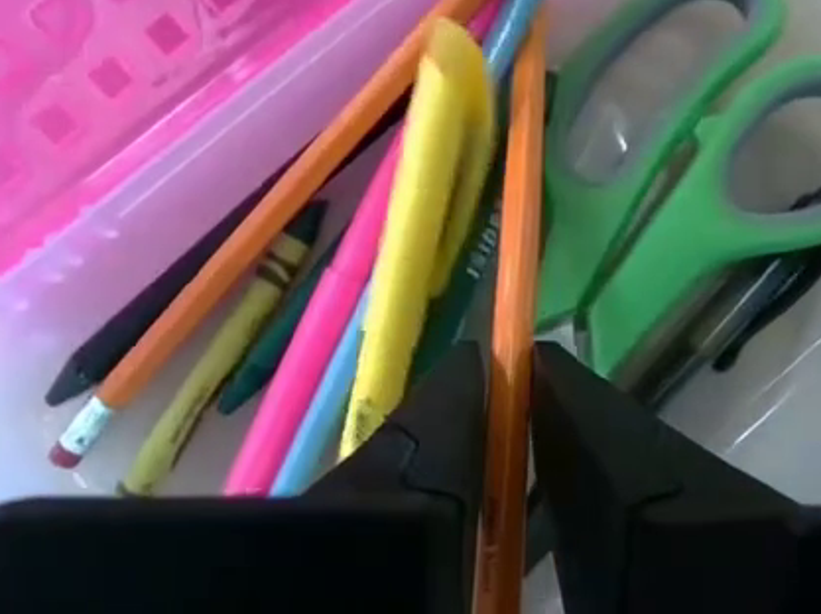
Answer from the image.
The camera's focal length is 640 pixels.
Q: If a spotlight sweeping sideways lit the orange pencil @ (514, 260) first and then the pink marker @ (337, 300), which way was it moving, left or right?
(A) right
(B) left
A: B
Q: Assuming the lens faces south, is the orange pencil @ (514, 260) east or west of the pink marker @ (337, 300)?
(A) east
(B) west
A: B
